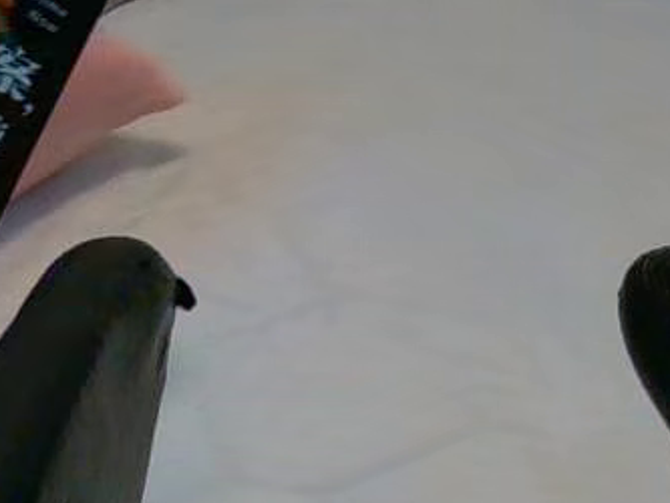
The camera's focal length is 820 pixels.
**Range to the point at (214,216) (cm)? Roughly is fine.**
about 46 cm

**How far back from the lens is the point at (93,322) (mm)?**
about 78 mm

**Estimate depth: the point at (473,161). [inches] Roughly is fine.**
about 21 in

